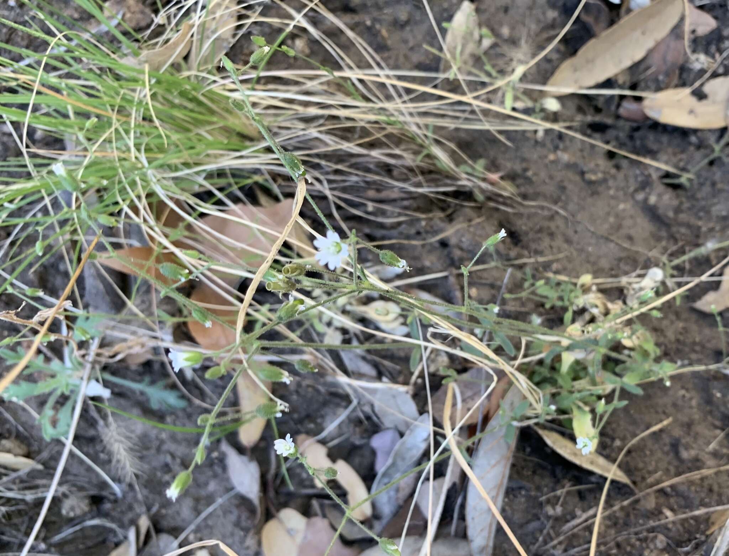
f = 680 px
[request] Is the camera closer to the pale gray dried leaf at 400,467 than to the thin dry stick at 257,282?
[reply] no
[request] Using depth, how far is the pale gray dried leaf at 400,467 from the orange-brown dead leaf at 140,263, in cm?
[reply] 11.8 cm
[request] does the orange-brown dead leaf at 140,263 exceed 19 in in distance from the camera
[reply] no
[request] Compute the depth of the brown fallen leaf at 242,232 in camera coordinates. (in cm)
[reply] 25.1 cm
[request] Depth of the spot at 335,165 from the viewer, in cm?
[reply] 26.1 cm
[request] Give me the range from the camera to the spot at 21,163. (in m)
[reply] 0.253 m
